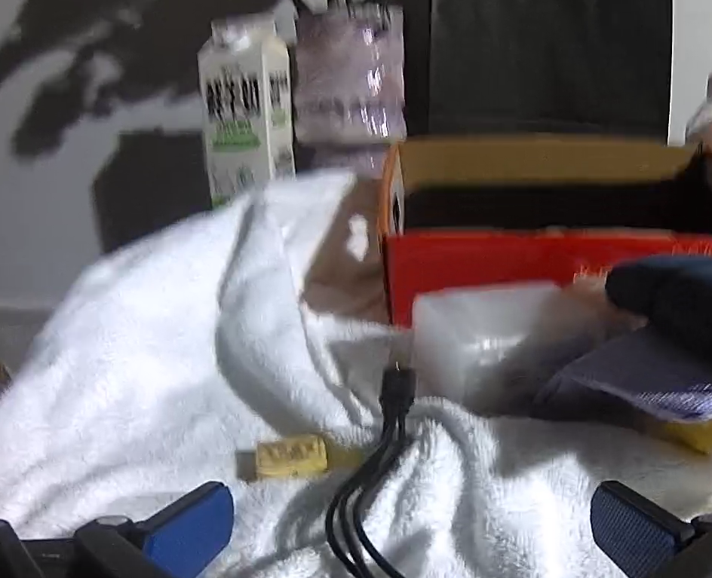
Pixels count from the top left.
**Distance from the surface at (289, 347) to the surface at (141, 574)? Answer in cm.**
23.2 centimeters

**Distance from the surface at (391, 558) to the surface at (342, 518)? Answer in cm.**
2.2 centimeters

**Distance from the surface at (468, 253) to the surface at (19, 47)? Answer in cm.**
79.9 centimeters

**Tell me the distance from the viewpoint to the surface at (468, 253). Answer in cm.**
32.5 centimeters

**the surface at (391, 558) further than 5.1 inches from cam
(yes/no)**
yes

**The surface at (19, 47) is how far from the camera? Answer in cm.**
71.2 centimeters

